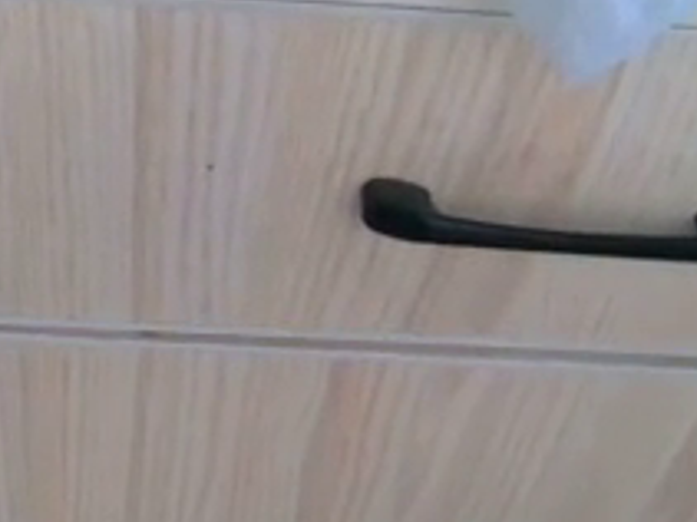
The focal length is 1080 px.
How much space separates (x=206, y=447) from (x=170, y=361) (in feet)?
0.174

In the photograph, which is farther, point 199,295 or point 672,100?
point 199,295

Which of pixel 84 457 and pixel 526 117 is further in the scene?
pixel 84 457

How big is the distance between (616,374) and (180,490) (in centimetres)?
18.3

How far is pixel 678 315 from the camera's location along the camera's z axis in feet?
1.342

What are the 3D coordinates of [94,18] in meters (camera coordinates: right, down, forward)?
(-0.073, -0.070, 0.303)

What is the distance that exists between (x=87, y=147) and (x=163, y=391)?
0.116 m

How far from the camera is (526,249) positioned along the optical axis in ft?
1.169

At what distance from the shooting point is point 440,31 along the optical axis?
0.319 meters

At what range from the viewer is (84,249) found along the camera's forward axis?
35.9 centimetres

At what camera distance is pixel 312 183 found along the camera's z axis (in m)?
0.351

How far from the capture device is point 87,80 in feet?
1.037

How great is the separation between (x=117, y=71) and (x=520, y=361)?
0.630 ft

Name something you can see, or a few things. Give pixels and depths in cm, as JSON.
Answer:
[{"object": "black bar handle", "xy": [540, 229], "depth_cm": 37.4}]

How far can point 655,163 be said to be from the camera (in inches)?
14.22

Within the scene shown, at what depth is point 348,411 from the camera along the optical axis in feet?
1.401

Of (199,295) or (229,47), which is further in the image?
(199,295)

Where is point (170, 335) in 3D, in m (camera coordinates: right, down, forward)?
(-0.066, 0.027, 0.390)
